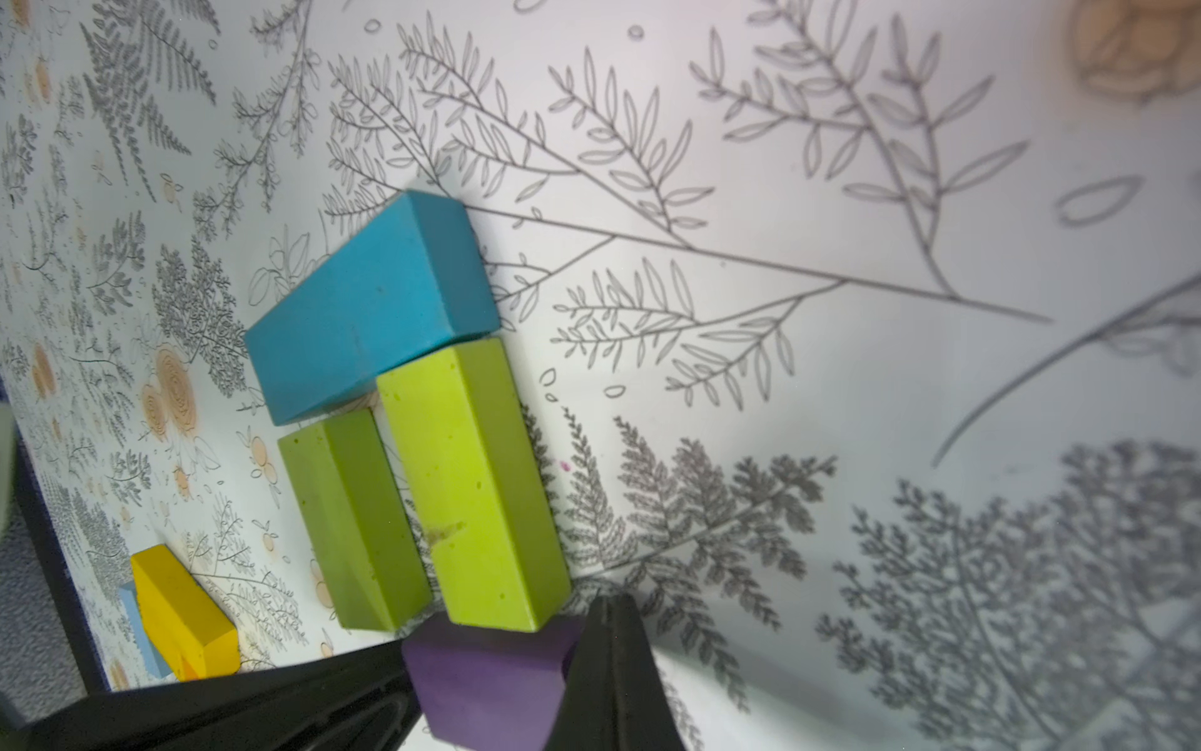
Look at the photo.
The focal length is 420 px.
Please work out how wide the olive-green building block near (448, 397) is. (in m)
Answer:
Roughly 0.032 m.
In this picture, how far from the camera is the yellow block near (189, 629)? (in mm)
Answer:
The camera is 221 mm from the yellow block near (189, 629).
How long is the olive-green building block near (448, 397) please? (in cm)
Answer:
My estimate is 5.9 cm.
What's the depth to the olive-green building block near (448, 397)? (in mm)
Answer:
Looks like 88 mm.
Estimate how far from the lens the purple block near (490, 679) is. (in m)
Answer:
0.100 m or so.
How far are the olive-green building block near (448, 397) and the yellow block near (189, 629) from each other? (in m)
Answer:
Estimated: 0.258 m.
